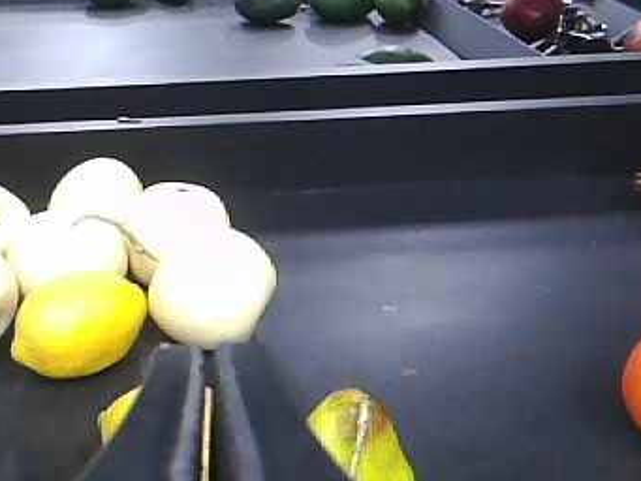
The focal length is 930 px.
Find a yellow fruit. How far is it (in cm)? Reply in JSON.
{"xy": [78, 324], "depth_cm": 57.4}
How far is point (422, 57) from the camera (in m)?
1.067
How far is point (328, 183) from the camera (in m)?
0.856
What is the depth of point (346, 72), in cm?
92.5
